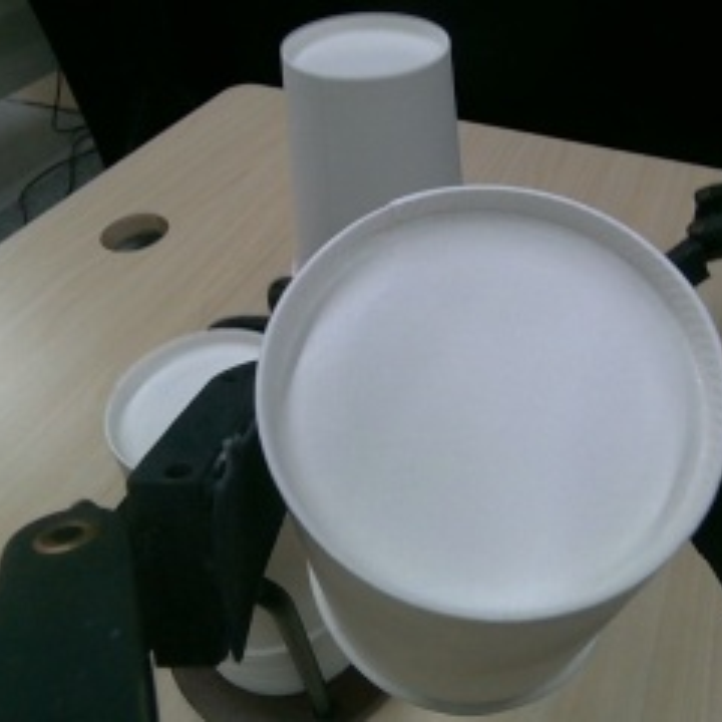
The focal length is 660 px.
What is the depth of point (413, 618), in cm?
6.7
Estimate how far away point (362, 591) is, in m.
0.068
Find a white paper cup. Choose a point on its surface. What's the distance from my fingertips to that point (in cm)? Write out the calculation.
Where the fingertips would meet: pixel (471, 404), depth ≈ 11.4 cm
White paper cup: pixel (368, 76), depth ≈ 19.0 cm
Forward = object depth − fingertip depth = 19.0 − 11.4 = 7.6 cm
Right of the fingertips ≈ -2.3 cm
Down from the fingertips ≈ -9.1 cm
Total distance = √(forward² + right² + down²) = √(7.6² + (-2.3)² + (-9.1)²) = 12.1 cm
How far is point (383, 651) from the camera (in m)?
0.084
